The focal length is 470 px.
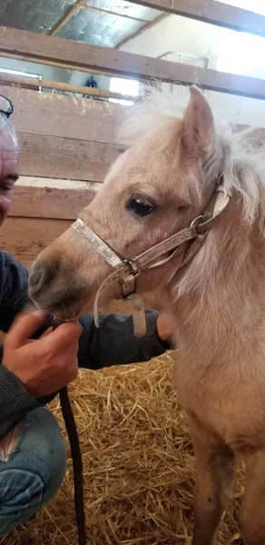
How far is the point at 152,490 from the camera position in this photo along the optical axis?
1.74m

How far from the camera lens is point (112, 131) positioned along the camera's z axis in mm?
2756

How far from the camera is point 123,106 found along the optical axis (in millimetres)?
2811

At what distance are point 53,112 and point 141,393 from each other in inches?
62.8

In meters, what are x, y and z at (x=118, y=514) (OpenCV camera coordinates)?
(-0.05, 0.84, 1.62)

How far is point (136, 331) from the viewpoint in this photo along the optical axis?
1146 mm

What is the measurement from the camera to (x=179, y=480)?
180 cm

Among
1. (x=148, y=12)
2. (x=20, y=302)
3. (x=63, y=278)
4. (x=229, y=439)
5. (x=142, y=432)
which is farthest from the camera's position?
(x=148, y=12)

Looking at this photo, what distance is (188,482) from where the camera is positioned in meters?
1.81

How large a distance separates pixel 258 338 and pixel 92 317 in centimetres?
61

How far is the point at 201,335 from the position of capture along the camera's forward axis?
1166 millimetres

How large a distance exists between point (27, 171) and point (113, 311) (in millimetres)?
969

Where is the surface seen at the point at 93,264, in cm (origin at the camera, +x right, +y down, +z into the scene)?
(-9, -2, 101)

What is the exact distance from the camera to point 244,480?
1875 mm

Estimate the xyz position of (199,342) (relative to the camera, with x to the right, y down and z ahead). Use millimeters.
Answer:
(168, 177, 1180)

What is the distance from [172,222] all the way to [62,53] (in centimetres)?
188

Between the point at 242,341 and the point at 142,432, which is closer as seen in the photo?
the point at 242,341

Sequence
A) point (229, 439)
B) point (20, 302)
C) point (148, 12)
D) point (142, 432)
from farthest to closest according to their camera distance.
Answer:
point (148, 12) → point (142, 432) → point (20, 302) → point (229, 439)

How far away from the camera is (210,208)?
1.06 metres

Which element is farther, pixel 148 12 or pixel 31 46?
pixel 148 12

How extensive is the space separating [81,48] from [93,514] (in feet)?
7.39

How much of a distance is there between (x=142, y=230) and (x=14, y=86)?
6.81ft

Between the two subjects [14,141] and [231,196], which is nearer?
[231,196]
